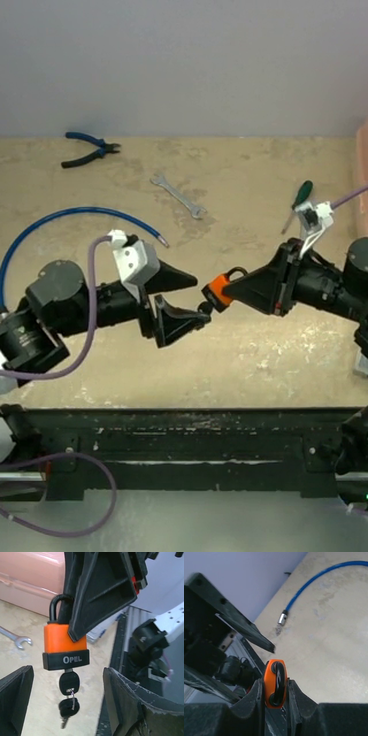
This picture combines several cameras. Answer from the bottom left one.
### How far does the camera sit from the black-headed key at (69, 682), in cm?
16.1 cm

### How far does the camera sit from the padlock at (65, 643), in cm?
15.7 cm

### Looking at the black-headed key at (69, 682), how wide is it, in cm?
2.1 cm

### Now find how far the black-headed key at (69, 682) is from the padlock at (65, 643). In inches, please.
1.5 in

